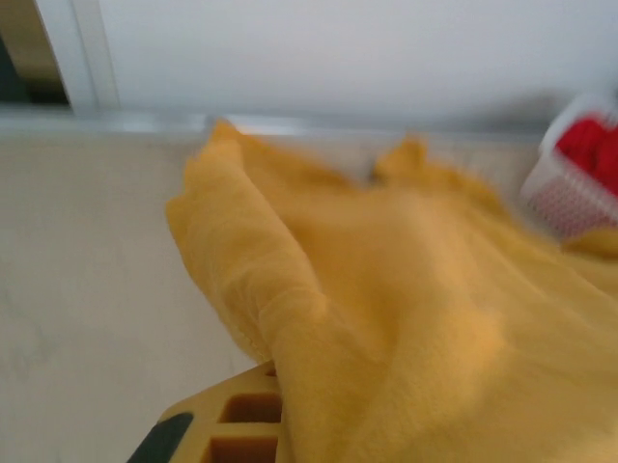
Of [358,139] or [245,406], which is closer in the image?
[245,406]

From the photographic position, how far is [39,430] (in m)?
0.302

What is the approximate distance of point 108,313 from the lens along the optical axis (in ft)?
1.178

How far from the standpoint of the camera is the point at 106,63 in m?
0.490

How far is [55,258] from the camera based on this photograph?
37.3 cm

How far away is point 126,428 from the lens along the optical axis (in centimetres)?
31.7

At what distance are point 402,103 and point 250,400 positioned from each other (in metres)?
0.669

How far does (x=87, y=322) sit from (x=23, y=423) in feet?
0.290

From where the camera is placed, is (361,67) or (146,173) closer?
(146,173)

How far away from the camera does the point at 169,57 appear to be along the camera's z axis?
0.501 m

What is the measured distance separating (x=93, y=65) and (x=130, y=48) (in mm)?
56

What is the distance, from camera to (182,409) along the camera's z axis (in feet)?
0.215

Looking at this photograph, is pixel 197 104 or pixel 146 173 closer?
pixel 146 173

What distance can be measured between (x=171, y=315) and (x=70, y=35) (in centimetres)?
36.1

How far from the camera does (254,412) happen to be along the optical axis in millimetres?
74

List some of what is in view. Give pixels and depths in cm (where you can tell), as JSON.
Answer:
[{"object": "t-shirt", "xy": [415, 290]}, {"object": "basket", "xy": [570, 198], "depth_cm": 51.4}]

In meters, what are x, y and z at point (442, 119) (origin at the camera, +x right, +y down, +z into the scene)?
(0.266, -0.212, 0.723)

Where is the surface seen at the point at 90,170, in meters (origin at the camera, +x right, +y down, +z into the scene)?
(-0.248, -0.068, 0.432)
